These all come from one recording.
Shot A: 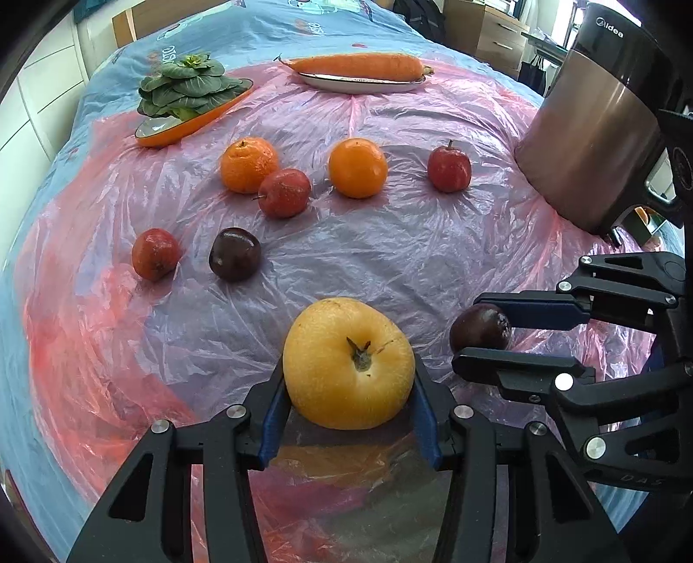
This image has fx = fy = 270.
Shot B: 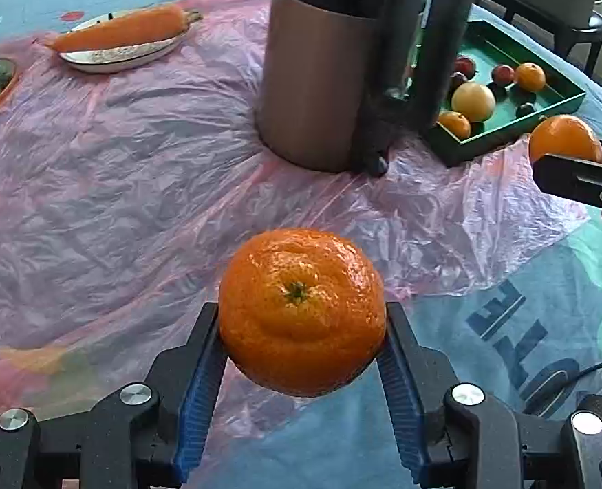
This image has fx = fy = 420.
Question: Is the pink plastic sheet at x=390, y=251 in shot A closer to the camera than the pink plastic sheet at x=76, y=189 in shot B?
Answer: Yep.

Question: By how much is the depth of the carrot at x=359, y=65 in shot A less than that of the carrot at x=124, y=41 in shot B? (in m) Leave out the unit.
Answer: 0.208

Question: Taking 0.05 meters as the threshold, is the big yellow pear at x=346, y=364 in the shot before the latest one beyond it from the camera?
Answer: Yep.

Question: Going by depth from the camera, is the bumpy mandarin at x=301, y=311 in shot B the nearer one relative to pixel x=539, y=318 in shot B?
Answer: Yep.

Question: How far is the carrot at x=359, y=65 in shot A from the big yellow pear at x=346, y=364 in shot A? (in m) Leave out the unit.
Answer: 0.370

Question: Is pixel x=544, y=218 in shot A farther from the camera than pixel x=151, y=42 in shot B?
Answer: Nope.

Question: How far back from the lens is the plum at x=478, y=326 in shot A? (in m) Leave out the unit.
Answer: 0.103

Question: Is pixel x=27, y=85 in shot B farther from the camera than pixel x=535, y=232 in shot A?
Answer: Yep.

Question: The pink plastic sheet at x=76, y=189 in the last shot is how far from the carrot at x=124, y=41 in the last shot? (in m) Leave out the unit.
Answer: 0.251

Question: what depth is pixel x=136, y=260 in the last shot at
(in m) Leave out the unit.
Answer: 0.304

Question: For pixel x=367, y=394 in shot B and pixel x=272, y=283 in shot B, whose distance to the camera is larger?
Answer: pixel x=367, y=394 in shot B

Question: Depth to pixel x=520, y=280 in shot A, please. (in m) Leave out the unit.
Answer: 0.139

